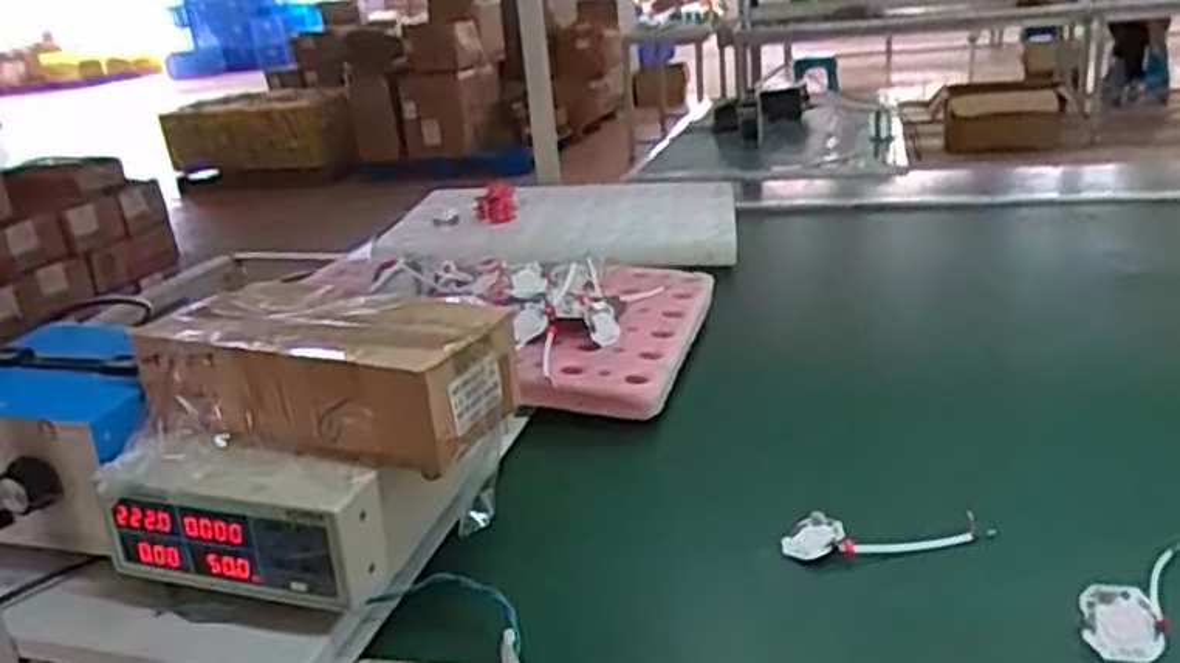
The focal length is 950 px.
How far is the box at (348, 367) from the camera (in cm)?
75.6
